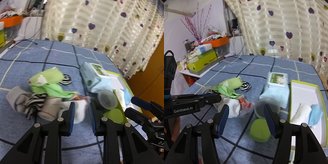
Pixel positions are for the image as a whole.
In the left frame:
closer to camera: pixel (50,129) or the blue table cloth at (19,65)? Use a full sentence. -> Between pixel (50,129) and the blue table cloth at (19,65), the one more in the foreground is pixel (50,129).
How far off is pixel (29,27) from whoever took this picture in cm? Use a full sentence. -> In camera coordinates, pixel (29,27) has a depth of 43.4 centimeters.
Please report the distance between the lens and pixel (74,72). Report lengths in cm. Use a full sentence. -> From where the picture was taken, pixel (74,72) is about 33.5 centimeters away.
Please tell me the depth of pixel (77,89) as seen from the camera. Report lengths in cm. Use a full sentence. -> In camera coordinates, pixel (77,89) has a depth of 27.9 centimeters.
